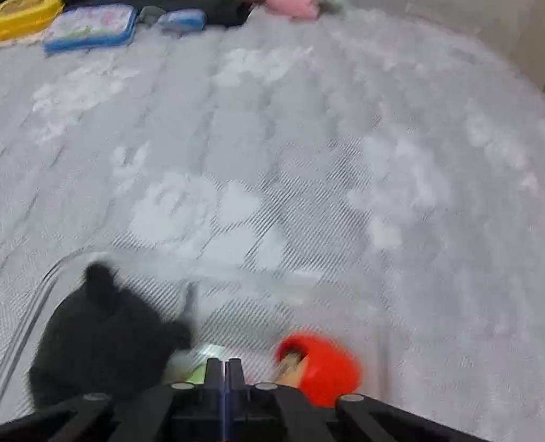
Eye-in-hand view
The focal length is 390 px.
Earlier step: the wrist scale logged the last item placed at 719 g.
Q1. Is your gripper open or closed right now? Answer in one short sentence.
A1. The gripper looks closed, with its fingers together.

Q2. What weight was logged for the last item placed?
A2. 719 g

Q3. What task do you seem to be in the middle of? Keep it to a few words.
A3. Sorting objects with a clear bin

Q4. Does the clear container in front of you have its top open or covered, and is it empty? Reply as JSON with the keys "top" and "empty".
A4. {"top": "open", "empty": false}

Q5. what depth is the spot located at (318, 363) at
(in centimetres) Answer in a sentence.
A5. From the lens, the spot located at (318, 363) is about 18.9 cm away.

